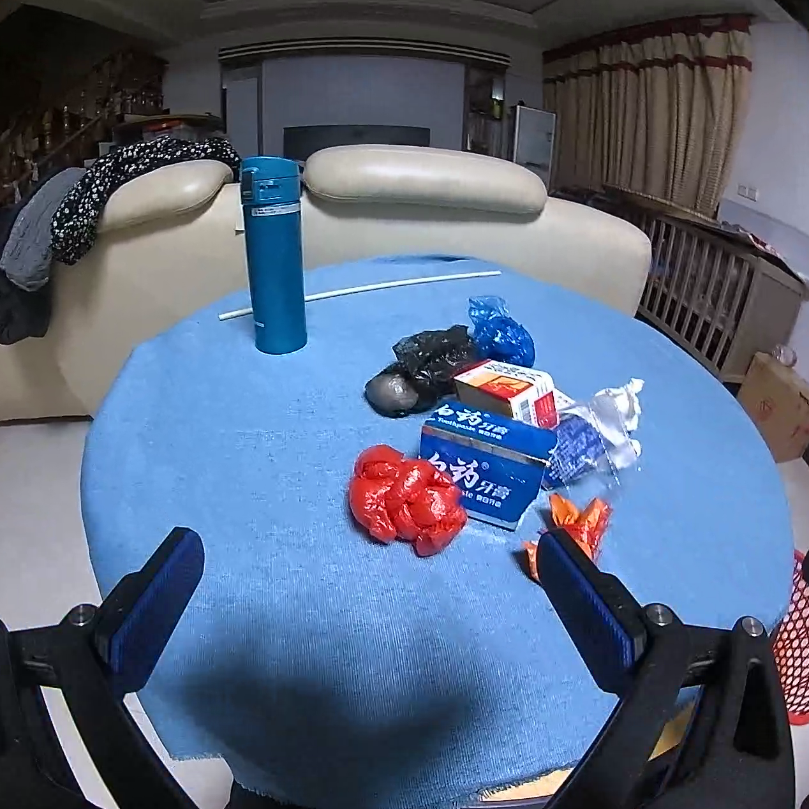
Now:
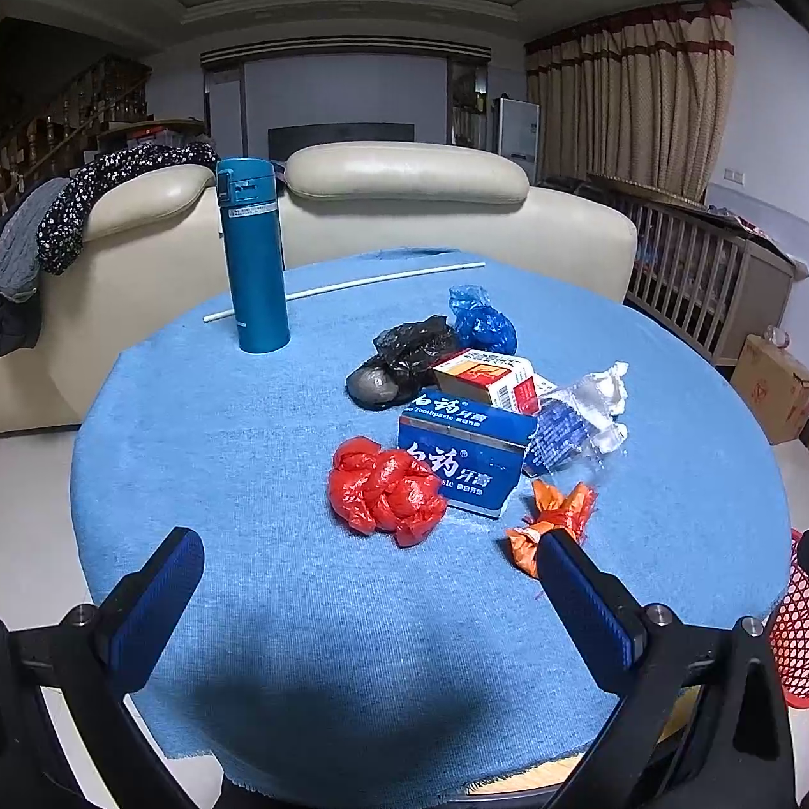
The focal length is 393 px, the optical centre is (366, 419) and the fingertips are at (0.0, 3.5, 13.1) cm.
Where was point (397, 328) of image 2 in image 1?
[417, 335]
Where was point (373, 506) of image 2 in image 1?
[394, 515]
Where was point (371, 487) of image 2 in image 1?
[393, 496]
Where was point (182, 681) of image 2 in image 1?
[189, 683]
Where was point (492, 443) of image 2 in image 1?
[513, 456]
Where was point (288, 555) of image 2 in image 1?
[305, 560]
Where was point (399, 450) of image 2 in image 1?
[421, 460]
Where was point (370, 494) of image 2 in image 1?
[392, 503]
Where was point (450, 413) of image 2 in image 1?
[473, 424]
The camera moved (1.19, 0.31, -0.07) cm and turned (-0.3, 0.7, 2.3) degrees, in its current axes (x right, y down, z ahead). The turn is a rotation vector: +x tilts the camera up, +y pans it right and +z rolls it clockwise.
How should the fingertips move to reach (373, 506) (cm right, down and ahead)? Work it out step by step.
In image 1: (394, 515)
Lens distortion: small
With the camera's turn undone = (394, 515) rotated by (0.3, -0.7, -2.3) degrees = (393, 512)
Disparity in x = 393 - 373 = 20 px
Pixels from centre = 393 - 366 = 27 px
Depth = (focal length * move right - pixels from centre * move ahead) / disparity = (393 * 1.19 - 27 * (-0.07)) / 20 = (467.67 - (-1.89)) / 20 = 469.56 / 20 = 23.5 cm
Right of the camera = (x - centre x) * depth / focal length = (373 - 366) * 23.5 / 393 = 0.4 cm
Down from the camera = (y - centre y) * depth / focal length = (506 - 419) * 23.5 / 393 = 5.2 cm
From the fingertips = (right, down, depth) - fingertips = (0.4, 5.2, 23.5) - (0.0, 3.5, 13.1) = (0.4, 1.7, 10.4) cm
Between the fingers? no
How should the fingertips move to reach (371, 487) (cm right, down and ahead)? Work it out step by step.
In image 1: (393, 496)
Lens distortion: small
With the camera's turn undone = (393, 496) rotated by (0.3, -0.7, -2.3) degrees = (391, 493)
Disparity in x = 391 - 371 = 20 px
Pixels from centre = 391 - 366 = 25 px
Depth = (focal length * move right - pixels from centre * move ahead) / disparity = (393 * 1.19 - 25 * (-0.07)) / 20 = (467.67 - (-1.75)) / 20 = 469.42 / 20 = 23.5 cm
Right of the camera = (x - centre x) * depth / focal length = (371 - 366) * 23.5 / 393 = 0.3 cm
Down from the camera = (y - centre y) * depth / focal length = (487 - 419) * 23.5 / 393 = 4.1 cm
From the fingertips = (right, down, depth) - fingertips = (0.3, 4.1, 23.5) - (0.0, 3.5, 13.1) = (0.3, 0.6, 10.4) cm
Between the fingers? no
